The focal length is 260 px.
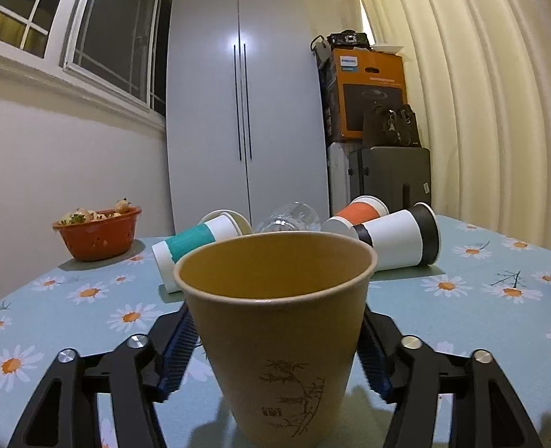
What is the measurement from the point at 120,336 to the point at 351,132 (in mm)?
1383

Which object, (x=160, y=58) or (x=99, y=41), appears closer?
(x=99, y=41)

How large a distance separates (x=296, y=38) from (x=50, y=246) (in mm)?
1757

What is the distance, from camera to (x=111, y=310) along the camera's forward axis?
216 mm

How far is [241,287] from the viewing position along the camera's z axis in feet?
0.379

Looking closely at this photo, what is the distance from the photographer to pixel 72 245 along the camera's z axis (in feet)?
1.135

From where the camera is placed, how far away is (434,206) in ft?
3.673

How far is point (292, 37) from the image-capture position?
1.430 m

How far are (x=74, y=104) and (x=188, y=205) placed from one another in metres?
1.017

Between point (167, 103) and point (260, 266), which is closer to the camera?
point (260, 266)

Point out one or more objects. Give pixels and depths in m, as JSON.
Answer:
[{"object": "brown paper cup", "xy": [279, 336], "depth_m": 0.061}, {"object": "daisy tablecloth", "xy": [467, 302], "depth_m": 0.181}]

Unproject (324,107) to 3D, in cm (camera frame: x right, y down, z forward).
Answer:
(32.7, -77.4, 161.4)

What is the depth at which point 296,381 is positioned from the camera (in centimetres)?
6.8

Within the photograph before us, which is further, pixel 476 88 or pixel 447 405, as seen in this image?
pixel 476 88

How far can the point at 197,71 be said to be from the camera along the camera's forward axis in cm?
144.9

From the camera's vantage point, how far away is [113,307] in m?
0.223

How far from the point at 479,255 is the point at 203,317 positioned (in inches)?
14.33

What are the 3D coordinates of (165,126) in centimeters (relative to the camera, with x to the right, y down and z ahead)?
(-72.2, -64.0, 153.1)
